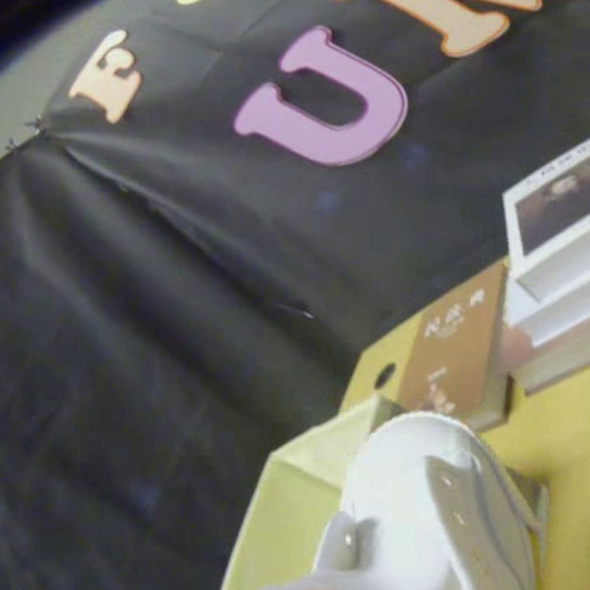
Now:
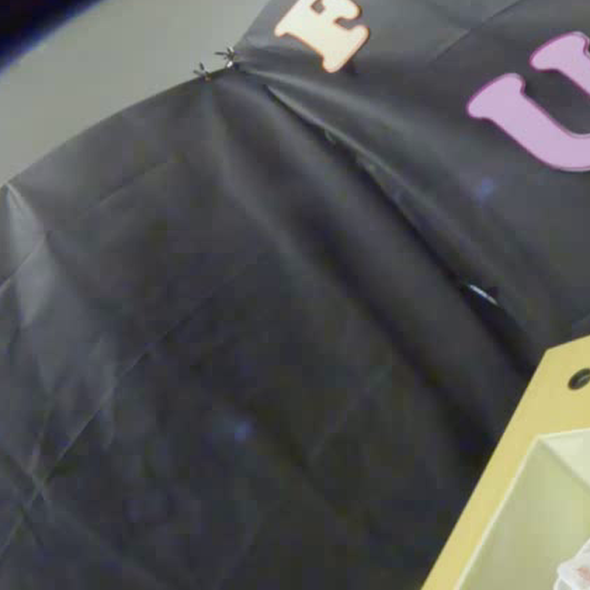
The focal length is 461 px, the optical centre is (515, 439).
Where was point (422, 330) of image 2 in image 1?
[232, 360]
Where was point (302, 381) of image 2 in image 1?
[125, 436]
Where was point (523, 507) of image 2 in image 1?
[260, 534]
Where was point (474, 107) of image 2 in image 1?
[240, 125]
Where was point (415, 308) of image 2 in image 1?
[221, 338]
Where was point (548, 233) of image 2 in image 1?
[335, 234]
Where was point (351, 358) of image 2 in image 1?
[167, 403]
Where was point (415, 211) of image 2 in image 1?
[210, 240]
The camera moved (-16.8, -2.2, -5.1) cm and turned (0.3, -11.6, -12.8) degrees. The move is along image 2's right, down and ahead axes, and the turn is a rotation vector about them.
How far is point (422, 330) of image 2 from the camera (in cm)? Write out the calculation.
Same point in image 1: (232, 360)
Lens distortion: too large to triangulate
Depth: about 105.7 cm
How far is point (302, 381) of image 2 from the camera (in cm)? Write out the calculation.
Same point in image 1: (125, 436)
Lens distortion: too large to triangulate
Depth: about 85.8 cm
